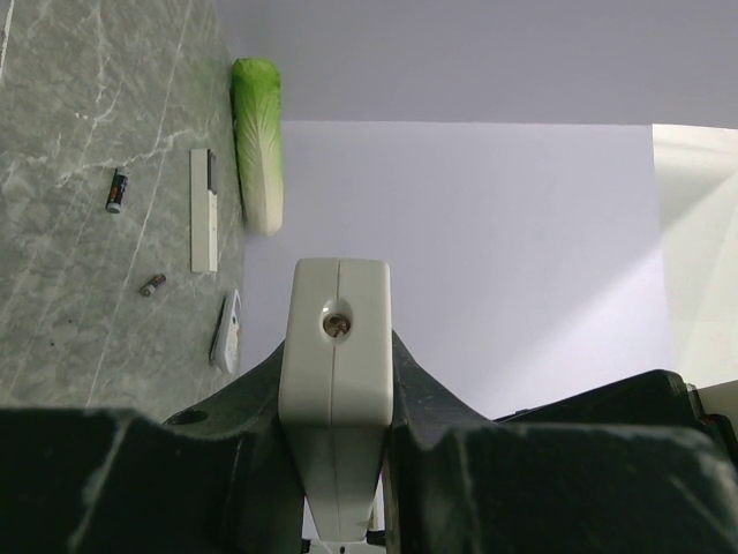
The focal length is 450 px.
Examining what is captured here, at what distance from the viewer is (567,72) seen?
2.750ft

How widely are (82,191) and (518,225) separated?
2.639 ft

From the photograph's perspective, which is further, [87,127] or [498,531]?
[87,127]

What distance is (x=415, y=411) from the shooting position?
0.082 metres

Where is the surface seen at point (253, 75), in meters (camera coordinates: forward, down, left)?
(0.723, -0.329, 0.184)

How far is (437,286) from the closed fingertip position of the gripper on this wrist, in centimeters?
76.0

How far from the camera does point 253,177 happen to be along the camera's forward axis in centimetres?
79.1

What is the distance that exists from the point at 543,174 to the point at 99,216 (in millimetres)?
866

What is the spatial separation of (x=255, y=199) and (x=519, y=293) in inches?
21.43

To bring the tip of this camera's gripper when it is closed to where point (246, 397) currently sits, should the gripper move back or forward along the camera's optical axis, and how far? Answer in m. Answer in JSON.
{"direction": "back", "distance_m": 0.064}

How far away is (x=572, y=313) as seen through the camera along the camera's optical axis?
2.989ft

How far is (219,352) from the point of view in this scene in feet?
2.032

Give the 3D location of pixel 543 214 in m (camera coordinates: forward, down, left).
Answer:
(0.946, -0.138, -0.370)

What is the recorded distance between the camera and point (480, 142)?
0.969 meters

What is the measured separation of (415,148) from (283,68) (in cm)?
31.1

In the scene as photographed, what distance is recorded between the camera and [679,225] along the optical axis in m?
1.022

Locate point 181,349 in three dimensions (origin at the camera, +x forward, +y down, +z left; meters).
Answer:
(0.517, 0.080, 0.214)

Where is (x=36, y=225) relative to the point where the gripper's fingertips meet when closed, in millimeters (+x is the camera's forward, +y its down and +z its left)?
(127, -51, 199)

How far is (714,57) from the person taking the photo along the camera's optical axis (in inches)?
31.79

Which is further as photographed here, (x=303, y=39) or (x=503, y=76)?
(x=503, y=76)

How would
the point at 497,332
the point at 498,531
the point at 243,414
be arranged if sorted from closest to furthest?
the point at 498,531 < the point at 243,414 < the point at 497,332

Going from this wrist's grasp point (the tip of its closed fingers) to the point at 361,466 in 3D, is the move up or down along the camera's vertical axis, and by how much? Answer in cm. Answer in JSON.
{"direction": "down", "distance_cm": 2.3}

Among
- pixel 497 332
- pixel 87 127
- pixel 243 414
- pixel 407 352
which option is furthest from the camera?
pixel 497 332

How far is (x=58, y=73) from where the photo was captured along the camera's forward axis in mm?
300

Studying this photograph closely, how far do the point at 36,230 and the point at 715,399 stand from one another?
0.358 m

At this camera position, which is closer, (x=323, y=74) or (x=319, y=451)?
(x=319, y=451)

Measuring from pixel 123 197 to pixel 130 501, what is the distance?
0.409 meters
